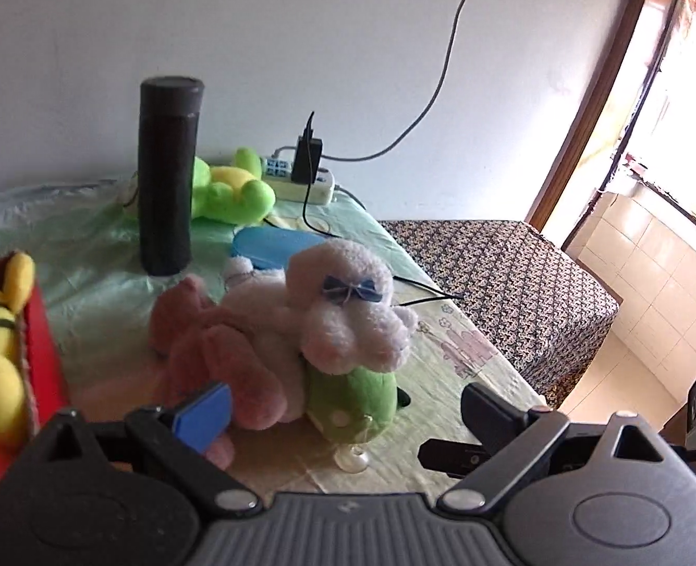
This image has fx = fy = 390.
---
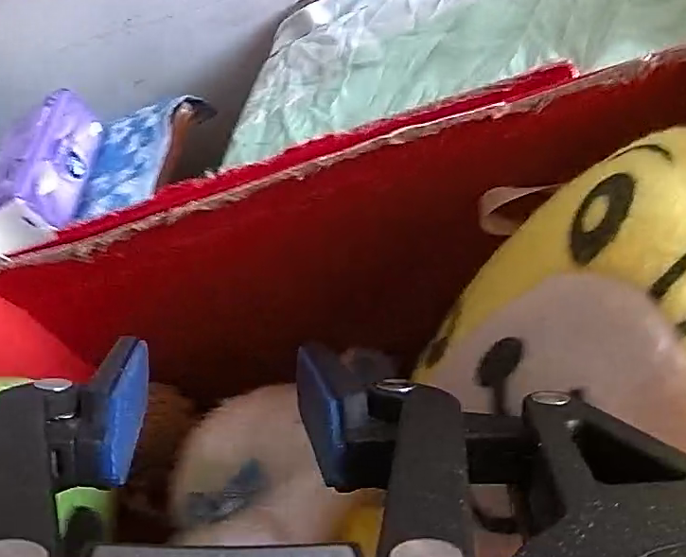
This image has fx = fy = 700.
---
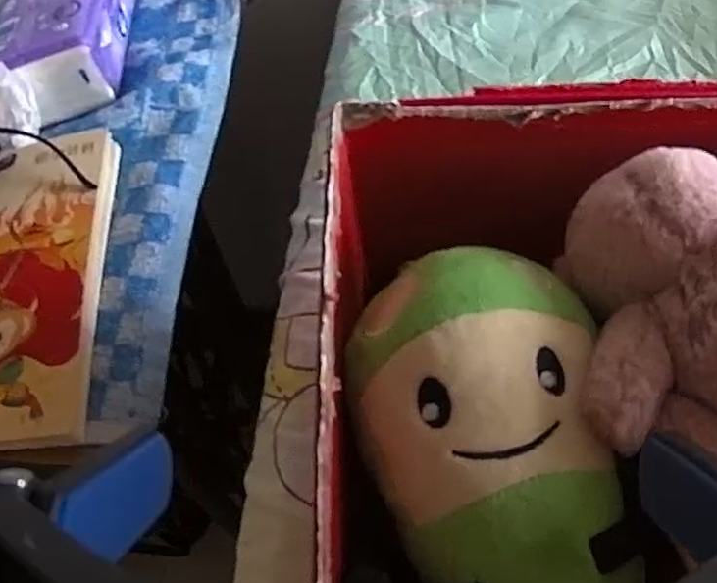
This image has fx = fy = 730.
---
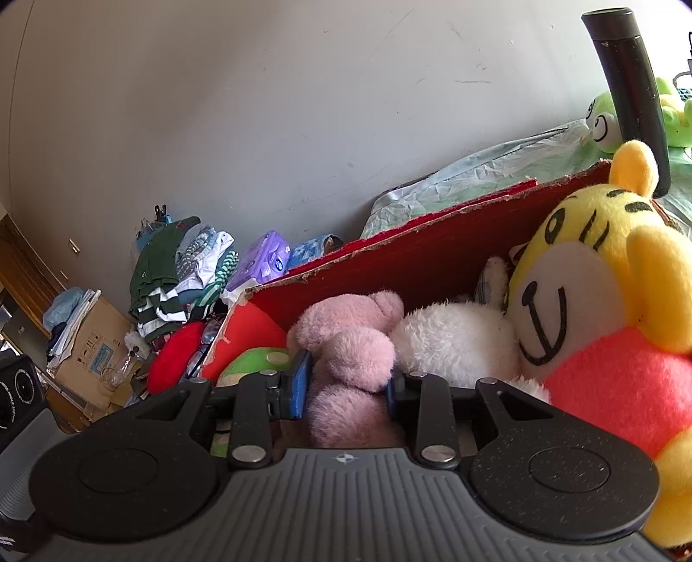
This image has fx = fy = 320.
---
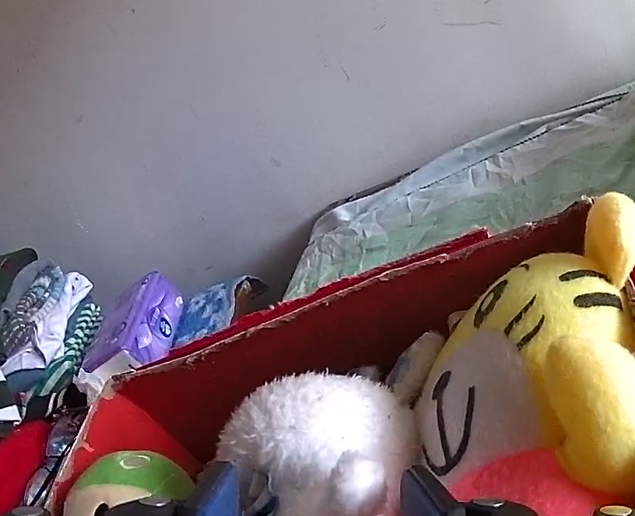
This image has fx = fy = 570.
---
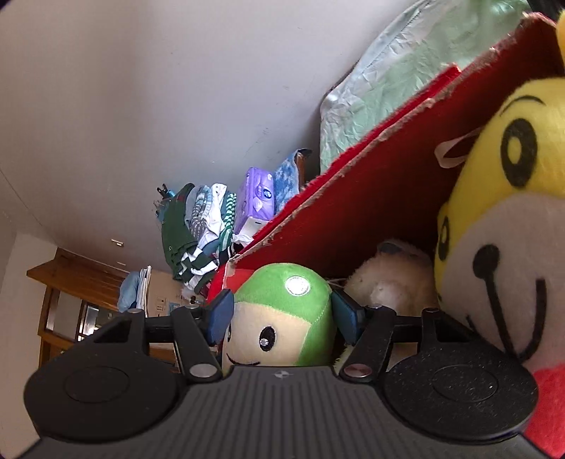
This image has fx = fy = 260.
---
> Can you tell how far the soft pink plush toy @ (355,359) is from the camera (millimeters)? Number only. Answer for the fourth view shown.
104
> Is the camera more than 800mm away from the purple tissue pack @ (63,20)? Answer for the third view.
no
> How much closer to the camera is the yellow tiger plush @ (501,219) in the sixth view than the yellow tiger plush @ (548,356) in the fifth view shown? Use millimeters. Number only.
94
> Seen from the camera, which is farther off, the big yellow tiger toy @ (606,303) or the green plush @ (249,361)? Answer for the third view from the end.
green plush
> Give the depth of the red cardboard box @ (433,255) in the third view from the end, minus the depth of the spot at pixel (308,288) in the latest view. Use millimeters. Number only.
74
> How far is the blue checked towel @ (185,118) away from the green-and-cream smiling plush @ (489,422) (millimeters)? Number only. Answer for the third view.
351
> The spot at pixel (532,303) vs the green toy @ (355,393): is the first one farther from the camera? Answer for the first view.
yes
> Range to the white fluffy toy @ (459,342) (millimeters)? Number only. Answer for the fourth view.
119
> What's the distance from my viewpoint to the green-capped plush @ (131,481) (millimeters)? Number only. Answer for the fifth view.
246
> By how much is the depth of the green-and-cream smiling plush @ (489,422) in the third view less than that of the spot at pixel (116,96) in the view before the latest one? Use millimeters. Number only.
508
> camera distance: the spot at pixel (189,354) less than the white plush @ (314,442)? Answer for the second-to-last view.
no
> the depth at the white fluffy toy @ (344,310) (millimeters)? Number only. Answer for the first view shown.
255
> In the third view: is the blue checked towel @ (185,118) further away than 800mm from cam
no
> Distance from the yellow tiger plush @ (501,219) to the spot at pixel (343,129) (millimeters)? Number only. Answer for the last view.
366
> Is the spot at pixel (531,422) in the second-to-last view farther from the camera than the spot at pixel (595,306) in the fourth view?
yes
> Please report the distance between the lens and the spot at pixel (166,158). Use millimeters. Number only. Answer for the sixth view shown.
735
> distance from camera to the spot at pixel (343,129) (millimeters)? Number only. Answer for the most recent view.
387
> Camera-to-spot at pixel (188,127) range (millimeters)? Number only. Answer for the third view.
460
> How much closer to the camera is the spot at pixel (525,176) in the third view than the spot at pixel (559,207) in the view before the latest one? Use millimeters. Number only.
163
